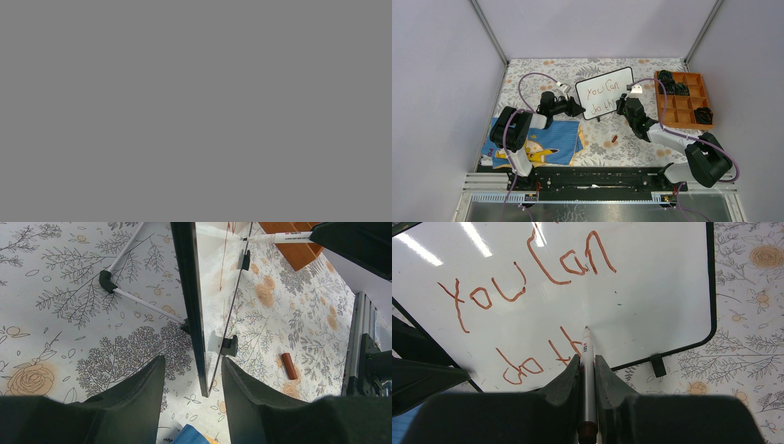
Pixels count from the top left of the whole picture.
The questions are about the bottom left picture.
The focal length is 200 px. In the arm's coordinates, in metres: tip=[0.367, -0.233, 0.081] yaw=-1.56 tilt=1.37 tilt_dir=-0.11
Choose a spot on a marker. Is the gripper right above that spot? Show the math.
Marker: at (281, 237)
Going straight down, the gripper lands at: (194, 360)
Offset right in the picture ≈ 0.078 m
Offset up in the picture ≈ 0.134 m
Picture right, in the arm's axes = (cos(yaw), sin(yaw)) = (cos(-1.56), sin(-1.56)) = (0.011, -1.000)
Picture up, in the arm's axes = (-sin(yaw), cos(yaw)) = (1.000, 0.011)
Move = offset right × picture right + offset up × picture up = 0.078 × (0.011, -1.000) + 0.134 × (1.000, 0.011) = (0.135, -0.077) m
Goal = tip + move = (0.367, -0.233) + (0.135, -0.077) = (0.502, -0.310) m
Distance to move = √(0.135² + (-0.077)²) = 0.155 m
Lined up (within 0.02 m)? 0.155 ≥ 0.02, so no
